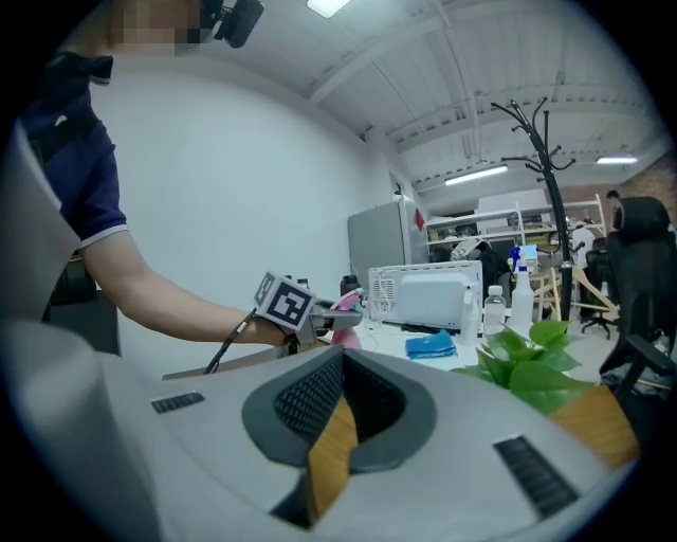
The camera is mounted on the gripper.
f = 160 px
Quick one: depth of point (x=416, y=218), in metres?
1.165
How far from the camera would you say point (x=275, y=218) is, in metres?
0.925
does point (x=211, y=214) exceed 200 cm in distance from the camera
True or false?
False.
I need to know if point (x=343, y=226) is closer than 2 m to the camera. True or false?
True.
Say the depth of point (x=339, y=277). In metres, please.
1.298
